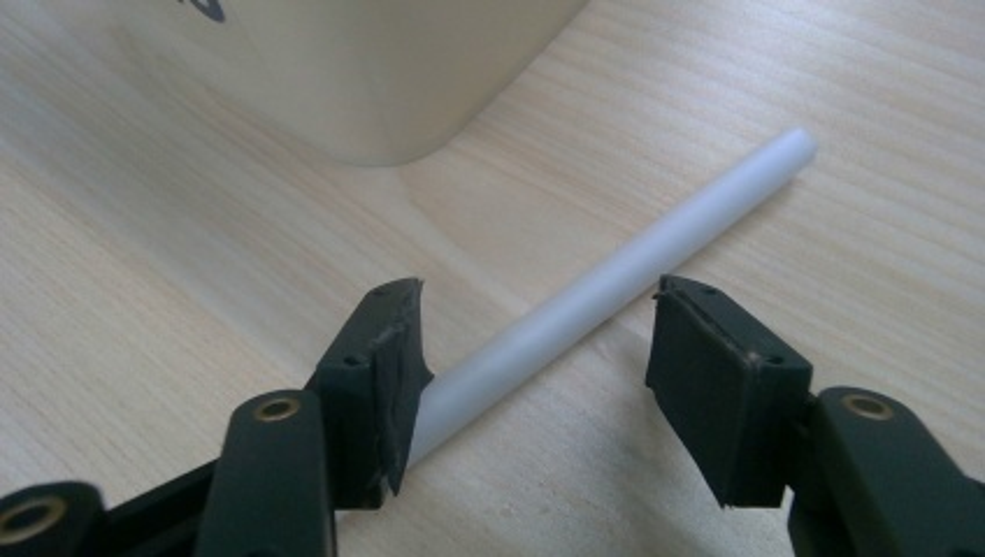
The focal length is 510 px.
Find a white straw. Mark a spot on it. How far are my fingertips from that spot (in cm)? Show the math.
Where the fingertips would meet: pixel (531, 317), depth ≈ 11.2 cm
White straw: pixel (470, 388), depth ≈ 10.6 cm
Ahead = object depth − fingertip depth = 10.6 − 11.2 = -0.6 cm
Right of the fingertips ≈ -1.3 cm
Down from the fingertips ≈ 1.5 cm
Straight-line distance = √(ahead² + right² + down²) = √((-0.6)² + (-1.3)² + 1.5²) = 2.1 cm
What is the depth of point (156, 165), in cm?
14.5
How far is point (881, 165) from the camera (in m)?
0.137
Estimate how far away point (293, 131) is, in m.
0.143
